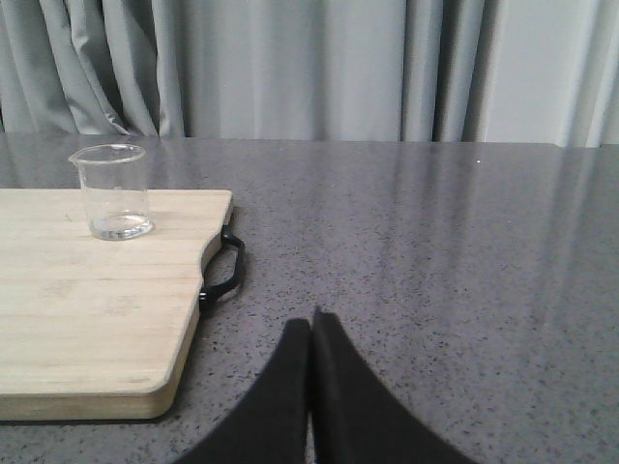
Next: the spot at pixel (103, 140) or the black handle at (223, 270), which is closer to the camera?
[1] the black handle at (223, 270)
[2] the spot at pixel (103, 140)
1

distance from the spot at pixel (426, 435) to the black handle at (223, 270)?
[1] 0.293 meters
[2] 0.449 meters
1

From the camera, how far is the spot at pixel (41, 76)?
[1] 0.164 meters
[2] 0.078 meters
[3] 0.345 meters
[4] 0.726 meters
4

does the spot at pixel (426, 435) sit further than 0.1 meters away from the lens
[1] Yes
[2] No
2

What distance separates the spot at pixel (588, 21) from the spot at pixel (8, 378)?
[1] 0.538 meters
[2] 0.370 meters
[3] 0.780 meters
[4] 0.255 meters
3

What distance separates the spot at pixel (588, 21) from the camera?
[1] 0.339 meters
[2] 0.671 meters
2

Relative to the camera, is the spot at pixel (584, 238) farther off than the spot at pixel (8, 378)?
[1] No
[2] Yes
2

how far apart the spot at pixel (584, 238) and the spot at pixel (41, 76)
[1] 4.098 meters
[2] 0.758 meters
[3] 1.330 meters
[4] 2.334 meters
2

